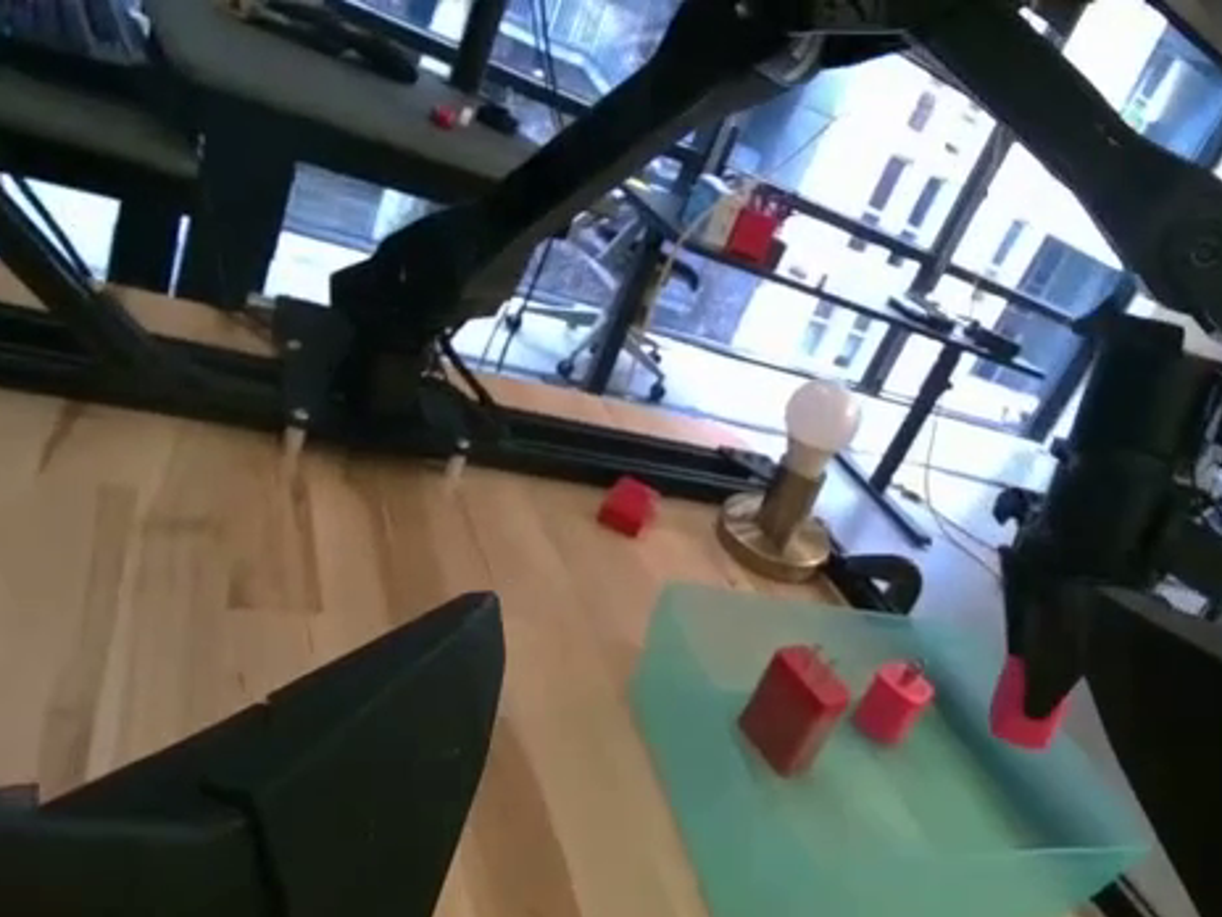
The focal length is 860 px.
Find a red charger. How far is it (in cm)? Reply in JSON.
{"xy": [899, 696], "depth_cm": 54.3}
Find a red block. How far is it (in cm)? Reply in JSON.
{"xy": [799, 702], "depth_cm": 47.7}
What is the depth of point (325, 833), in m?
0.067
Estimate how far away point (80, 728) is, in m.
0.327
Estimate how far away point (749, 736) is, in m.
0.499
